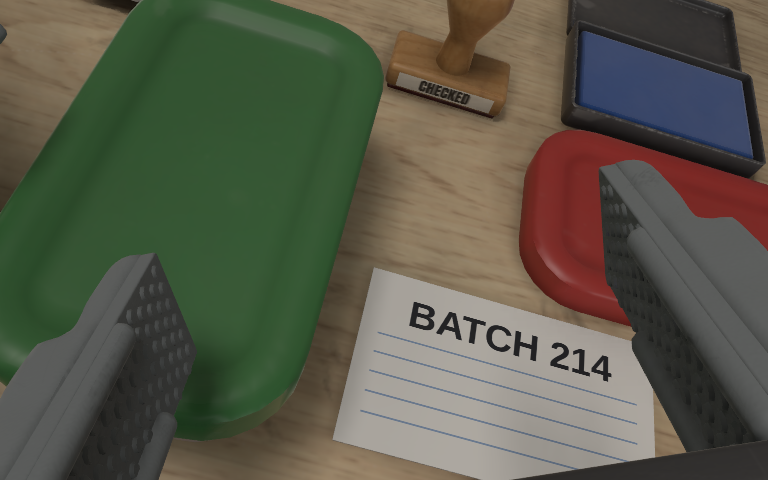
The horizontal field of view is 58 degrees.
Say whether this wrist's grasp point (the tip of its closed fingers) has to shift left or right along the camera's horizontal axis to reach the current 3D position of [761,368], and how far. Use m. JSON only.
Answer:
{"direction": "right", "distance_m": 0.046}

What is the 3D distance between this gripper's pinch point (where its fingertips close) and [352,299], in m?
0.136

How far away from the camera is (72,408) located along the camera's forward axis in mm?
107

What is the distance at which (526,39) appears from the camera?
15.91 inches

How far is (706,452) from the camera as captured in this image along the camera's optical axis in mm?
63

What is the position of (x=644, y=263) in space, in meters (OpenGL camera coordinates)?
(0.042, -0.004, -0.112)

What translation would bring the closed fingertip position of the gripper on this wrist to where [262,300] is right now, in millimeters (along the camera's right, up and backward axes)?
(-36, -13, -55)

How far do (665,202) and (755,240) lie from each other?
0.061 ft

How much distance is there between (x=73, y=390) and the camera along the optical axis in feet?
0.363

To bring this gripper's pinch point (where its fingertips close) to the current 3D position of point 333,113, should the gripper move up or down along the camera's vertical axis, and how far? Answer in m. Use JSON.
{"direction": "up", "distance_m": 0.052}

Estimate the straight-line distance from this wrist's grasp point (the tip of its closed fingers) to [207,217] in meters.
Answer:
0.087

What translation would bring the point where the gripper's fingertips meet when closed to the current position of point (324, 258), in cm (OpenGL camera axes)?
(-1.9, 0.0, -6.2)

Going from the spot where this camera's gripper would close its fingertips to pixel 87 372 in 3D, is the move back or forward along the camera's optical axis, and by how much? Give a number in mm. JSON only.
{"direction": "back", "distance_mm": 38}

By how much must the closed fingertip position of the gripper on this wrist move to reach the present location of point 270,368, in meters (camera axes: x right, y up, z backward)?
(-0.032, -0.030, -0.040)

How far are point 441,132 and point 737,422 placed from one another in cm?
27.0

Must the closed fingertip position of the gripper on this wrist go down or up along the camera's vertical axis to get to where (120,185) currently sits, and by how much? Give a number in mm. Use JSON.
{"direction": "up", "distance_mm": 23}

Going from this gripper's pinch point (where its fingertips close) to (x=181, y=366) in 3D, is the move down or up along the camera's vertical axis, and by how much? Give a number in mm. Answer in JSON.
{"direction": "down", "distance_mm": 22}

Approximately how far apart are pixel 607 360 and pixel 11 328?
226 millimetres

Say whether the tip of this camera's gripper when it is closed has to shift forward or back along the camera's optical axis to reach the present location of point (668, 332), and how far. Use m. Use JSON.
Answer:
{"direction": "back", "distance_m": 0.038}

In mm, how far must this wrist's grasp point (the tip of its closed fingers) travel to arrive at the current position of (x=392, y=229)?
158
